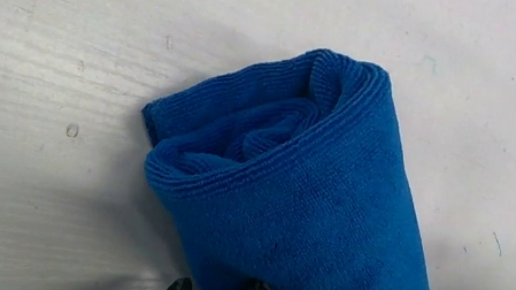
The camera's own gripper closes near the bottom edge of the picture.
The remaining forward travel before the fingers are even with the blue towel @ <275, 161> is 1cm.
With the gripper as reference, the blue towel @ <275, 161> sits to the right.
